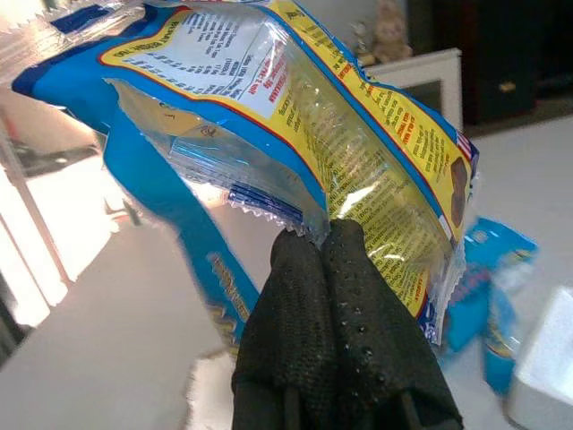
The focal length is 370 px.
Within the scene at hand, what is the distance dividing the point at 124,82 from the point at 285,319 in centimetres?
6.9

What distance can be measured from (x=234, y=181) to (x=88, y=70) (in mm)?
45

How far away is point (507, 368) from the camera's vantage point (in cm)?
22.4

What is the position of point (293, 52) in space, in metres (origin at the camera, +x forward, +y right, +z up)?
(0.113, 0.001, 0.050)

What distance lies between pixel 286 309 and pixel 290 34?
8.7 cm

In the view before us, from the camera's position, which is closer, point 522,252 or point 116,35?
point 116,35

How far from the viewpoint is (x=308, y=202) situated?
98 mm

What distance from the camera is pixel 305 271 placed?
0.250 feet

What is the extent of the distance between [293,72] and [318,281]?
0.224ft

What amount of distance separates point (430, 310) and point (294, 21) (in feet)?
0.343

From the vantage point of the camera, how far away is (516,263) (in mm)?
328

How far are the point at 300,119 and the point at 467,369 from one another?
0.225 metres

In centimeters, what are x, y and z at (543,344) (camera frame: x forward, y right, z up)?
(22.4, 15.4, -7.9)

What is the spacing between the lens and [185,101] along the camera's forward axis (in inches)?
3.61

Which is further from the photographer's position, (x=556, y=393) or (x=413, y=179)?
(x=556, y=393)

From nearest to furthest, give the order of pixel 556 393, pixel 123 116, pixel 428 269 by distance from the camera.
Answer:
pixel 123 116 → pixel 428 269 → pixel 556 393

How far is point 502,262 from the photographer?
1.088 feet

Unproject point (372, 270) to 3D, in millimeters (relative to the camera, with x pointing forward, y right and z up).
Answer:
(79, 18, -12)

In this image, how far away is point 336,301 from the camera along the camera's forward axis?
0.218 ft

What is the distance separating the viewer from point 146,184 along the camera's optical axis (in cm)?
9.3

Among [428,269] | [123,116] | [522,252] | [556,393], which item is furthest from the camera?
[522,252]

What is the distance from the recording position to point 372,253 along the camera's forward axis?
0.373 ft
